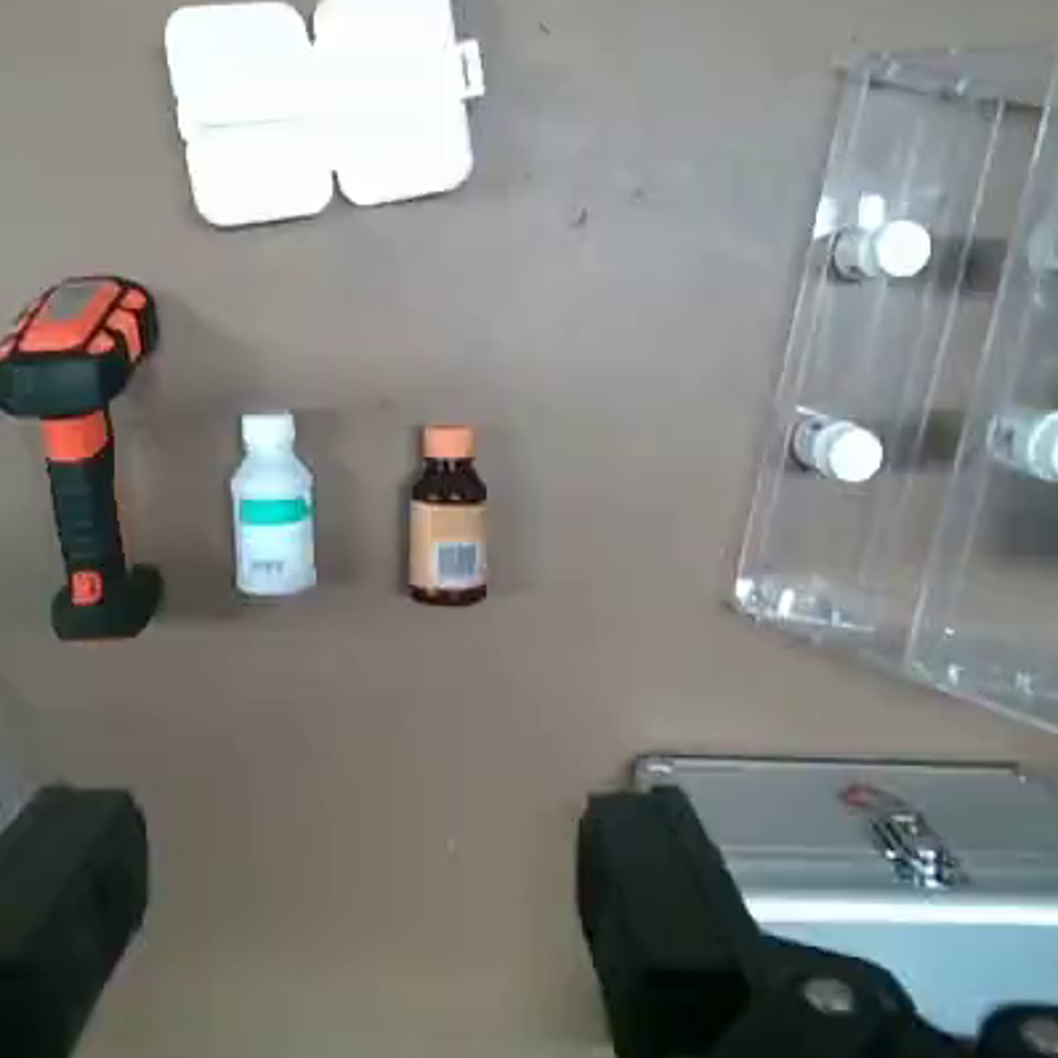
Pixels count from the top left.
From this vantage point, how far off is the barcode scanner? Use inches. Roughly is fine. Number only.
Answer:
20
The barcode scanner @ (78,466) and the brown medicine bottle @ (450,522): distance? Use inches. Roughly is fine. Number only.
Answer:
8
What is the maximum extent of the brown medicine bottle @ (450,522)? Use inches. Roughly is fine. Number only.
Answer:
4
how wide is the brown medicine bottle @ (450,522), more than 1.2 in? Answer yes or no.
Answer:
Yes.
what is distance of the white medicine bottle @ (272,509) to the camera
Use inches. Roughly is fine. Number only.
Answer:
22
